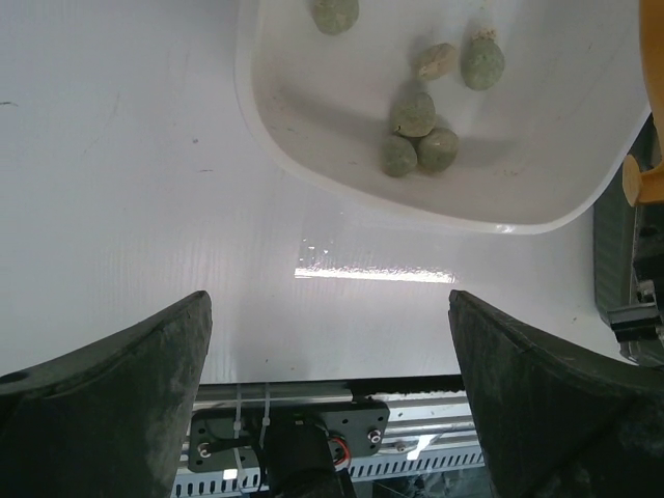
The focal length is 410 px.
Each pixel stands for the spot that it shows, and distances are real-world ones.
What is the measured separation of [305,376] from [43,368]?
12.80 inches

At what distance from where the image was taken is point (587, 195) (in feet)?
0.955

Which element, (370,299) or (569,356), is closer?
(569,356)

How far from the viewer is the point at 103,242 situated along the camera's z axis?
0.291 meters

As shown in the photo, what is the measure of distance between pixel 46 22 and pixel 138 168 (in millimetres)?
94

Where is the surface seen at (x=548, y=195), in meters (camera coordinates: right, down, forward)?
(0.166, -0.042, 0.313)

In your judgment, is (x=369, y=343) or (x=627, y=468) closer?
(x=627, y=468)

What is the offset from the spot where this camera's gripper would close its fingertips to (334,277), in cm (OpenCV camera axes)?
(0.2, 0.6, 20.4)

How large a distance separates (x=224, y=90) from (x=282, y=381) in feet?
0.850

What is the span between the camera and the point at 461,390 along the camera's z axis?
457mm

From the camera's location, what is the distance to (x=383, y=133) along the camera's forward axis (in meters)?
0.311

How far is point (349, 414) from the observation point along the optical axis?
419 mm

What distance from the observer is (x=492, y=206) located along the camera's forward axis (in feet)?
1.013

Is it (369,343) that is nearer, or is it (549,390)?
(549,390)

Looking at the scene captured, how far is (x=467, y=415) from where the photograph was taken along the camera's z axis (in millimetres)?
476

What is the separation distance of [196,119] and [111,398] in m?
0.232

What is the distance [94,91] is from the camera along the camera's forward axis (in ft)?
0.830

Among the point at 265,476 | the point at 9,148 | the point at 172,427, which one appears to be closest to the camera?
the point at 172,427

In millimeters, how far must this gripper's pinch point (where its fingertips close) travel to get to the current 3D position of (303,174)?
103

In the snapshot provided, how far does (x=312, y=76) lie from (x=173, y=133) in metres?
0.104

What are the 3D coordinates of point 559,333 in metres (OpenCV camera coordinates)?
(0.260, 0.097, 0.463)

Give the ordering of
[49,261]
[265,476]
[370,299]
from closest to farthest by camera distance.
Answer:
1. [49,261]
2. [370,299]
3. [265,476]

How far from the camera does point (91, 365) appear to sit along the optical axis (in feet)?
0.265

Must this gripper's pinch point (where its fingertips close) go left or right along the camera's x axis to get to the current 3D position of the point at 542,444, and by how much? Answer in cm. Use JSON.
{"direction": "right", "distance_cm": 4.5}

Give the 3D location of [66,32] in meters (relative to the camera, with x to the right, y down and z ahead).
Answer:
(-0.160, -0.129, 0.238)

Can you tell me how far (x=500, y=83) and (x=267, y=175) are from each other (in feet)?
0.655

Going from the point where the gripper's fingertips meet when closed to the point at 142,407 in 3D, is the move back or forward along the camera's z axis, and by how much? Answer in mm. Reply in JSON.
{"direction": "back", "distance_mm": 54}
